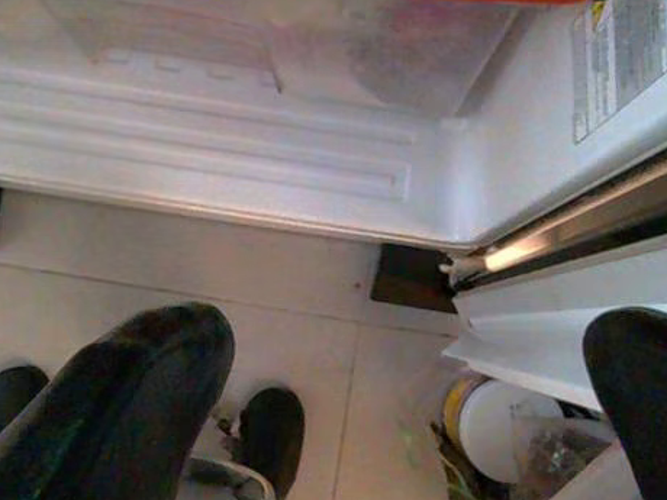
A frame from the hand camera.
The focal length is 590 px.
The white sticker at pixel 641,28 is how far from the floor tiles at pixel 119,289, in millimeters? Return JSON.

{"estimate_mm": 573}

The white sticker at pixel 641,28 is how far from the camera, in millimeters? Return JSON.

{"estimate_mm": 232}

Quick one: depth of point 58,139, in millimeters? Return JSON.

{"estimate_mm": 589}

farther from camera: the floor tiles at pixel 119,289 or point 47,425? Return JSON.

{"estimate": "floor tiles at pixel 119,289"}

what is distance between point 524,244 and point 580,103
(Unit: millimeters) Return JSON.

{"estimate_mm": 148}

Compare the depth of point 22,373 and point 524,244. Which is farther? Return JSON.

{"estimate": "point 22,373"}

